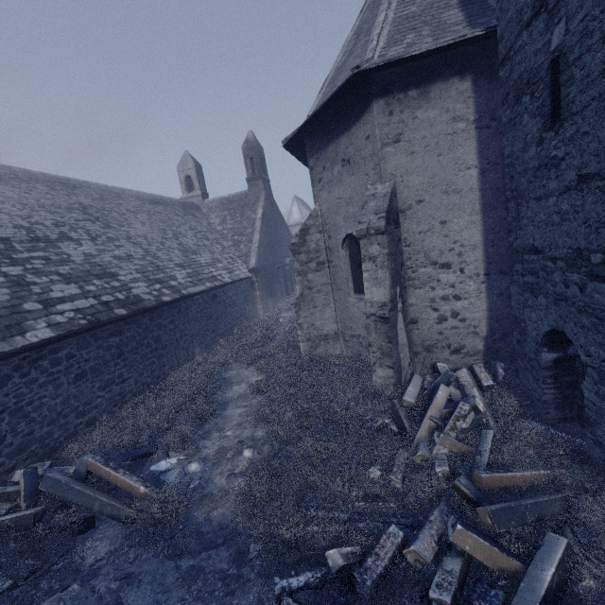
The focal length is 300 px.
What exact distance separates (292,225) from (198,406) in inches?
1567

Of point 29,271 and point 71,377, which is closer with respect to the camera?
point 71,377

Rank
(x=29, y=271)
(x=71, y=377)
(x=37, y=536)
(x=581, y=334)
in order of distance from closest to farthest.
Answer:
(x=581, y=334)
(x=37, y=536)
(x=71, y=377)
(x=29, y=271)

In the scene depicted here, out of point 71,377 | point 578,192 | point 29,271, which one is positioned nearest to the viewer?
point 578,192

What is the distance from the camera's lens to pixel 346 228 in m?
8.76

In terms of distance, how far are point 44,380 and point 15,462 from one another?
162cm

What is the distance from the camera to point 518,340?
618 cm

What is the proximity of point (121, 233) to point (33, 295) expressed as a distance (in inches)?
245

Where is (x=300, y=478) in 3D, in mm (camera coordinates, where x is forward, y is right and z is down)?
(4824, -38, 2812)

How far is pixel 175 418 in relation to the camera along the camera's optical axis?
7789 millimetres

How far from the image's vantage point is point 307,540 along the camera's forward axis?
3.95m

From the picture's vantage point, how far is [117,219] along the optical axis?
45.9 feet

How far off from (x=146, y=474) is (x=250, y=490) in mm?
2658

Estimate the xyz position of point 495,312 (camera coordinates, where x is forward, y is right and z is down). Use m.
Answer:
(7.14, 4.56, 0.23)

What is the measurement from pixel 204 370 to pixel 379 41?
1029 cm

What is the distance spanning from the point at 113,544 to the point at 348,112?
31.9ft

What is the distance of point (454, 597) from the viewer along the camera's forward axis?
2771 mm

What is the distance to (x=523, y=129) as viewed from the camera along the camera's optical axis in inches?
197

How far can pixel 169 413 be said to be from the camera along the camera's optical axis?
7633 millimetres

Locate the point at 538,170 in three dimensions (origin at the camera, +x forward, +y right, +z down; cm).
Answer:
(472, 368, -206)

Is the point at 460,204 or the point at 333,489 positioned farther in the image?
the point at 460,204

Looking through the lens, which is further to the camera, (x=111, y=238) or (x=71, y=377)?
(x=111, y=238)

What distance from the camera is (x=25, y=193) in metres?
11.6
